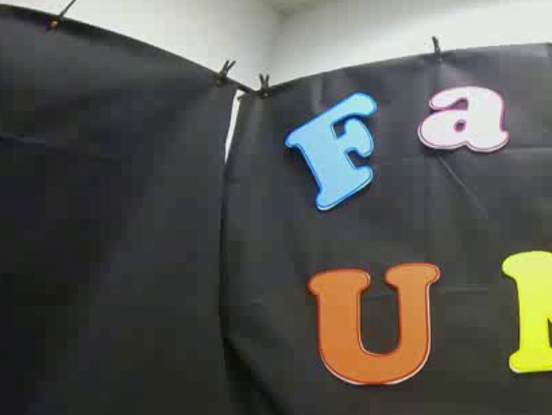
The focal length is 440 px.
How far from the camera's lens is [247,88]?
4.224 feet

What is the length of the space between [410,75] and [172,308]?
2.816ft

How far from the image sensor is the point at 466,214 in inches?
33.84

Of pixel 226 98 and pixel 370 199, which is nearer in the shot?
pixel 370 199

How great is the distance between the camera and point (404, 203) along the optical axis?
37.07 inches

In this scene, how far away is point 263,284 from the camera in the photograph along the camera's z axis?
0.981 m

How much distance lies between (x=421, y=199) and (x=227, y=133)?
55.3 cm

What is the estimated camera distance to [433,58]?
1.089 metres

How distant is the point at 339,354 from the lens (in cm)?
86.0

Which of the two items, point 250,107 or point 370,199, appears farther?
point 250,107

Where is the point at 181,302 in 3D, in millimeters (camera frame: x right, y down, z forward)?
(-215, 206, 914)

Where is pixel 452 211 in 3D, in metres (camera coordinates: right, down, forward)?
(0.377, 0.005, 0.877)

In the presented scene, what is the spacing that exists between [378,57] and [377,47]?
1.94 inches

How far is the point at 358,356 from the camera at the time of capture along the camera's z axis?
83.9 centimetres

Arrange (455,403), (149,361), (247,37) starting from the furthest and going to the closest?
(247,37) → (149,361) → (455,403)

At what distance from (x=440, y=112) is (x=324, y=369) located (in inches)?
28.73

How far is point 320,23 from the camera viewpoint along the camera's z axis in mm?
1387

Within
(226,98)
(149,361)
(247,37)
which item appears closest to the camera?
(149,361)

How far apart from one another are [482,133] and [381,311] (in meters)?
0.521

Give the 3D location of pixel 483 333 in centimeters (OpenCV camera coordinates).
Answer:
(39.8, 27.6, 72.8)

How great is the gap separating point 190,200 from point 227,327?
0.335 meters

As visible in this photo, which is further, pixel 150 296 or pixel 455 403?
pixel 150 296

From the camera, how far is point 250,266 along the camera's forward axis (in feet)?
3.294
